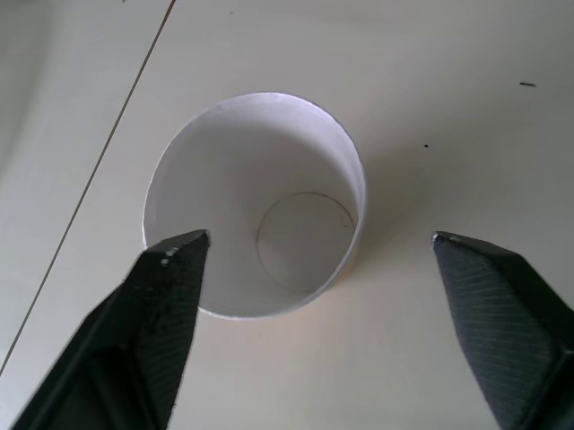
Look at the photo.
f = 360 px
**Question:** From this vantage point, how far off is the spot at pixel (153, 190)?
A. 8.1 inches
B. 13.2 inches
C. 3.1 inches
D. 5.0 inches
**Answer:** D

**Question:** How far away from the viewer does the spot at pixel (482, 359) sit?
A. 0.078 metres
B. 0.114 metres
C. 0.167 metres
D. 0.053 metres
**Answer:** A

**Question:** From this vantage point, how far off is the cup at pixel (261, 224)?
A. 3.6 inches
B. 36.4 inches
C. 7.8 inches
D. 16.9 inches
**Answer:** C

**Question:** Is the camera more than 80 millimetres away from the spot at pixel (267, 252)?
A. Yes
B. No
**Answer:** A

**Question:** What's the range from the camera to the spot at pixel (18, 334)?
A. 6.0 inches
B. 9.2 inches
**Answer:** B

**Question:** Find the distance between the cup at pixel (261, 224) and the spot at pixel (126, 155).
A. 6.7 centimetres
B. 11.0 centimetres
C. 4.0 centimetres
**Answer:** B

